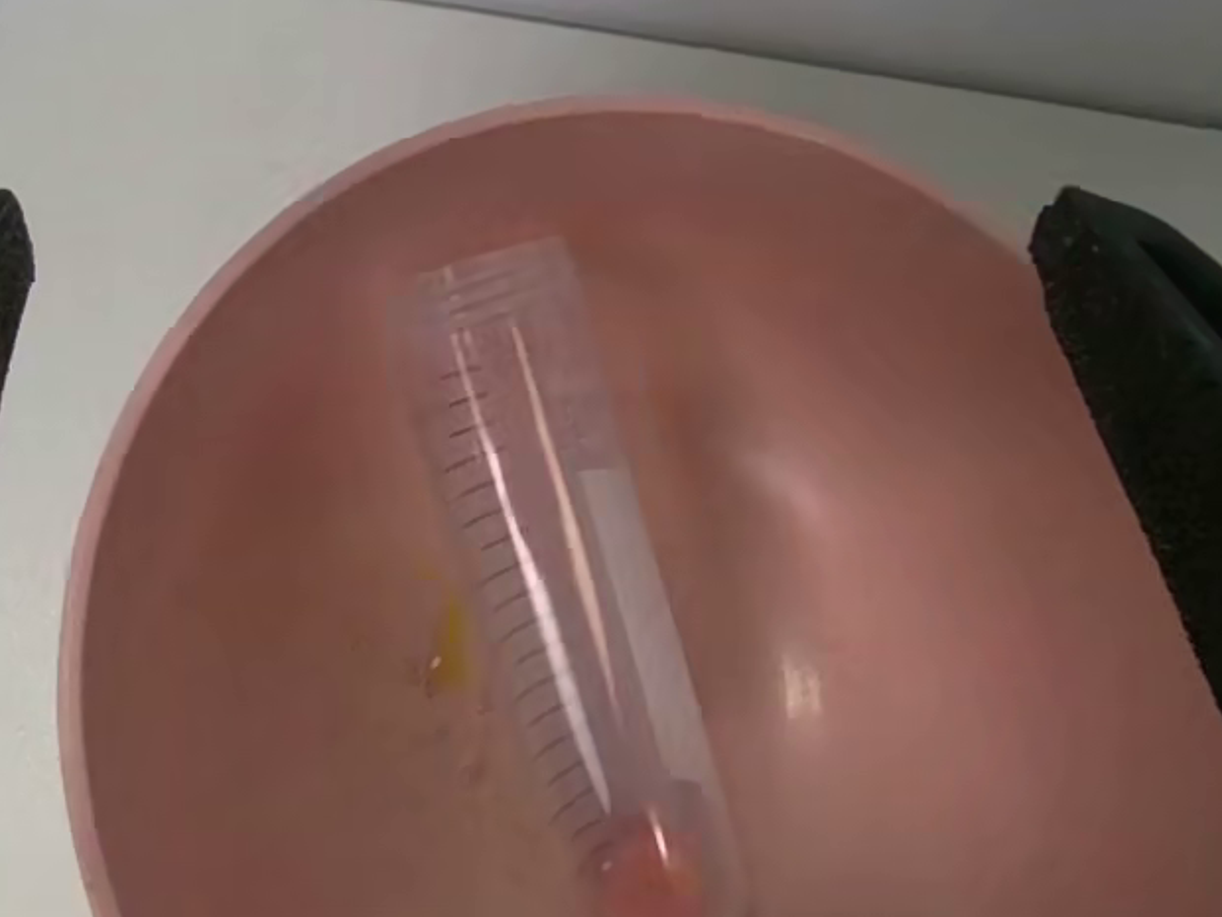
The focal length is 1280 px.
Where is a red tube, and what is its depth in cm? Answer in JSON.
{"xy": [556, 594], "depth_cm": 21.8}
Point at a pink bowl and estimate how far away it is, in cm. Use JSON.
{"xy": [215, 357], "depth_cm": 17.2}
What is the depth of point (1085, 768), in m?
0.175
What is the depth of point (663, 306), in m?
0.213
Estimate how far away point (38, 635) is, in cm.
22.4
